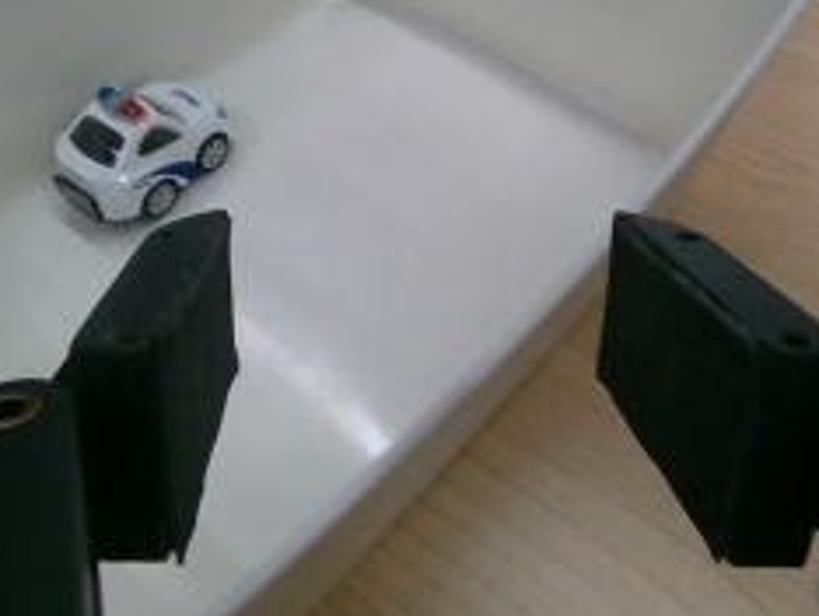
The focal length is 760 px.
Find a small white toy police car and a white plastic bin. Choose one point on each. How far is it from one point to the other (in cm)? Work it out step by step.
Small white toy police car: at (145, 141), depth: about 26.1 cm
White plastic bin: at (481, 89), depth: about 30.9 cm
Offset across the image: about 12.6 cm
Depth offset = 30.9 - 26.1 = 4.8 cm
Distance = sqrt(offset across the image^2 + depth offset^2) = sqrt(12.6^2 + 4.8^2) = 13.5 cm
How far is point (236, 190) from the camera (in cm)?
28.5
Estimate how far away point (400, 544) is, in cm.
20.8
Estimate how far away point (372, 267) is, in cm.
26.1
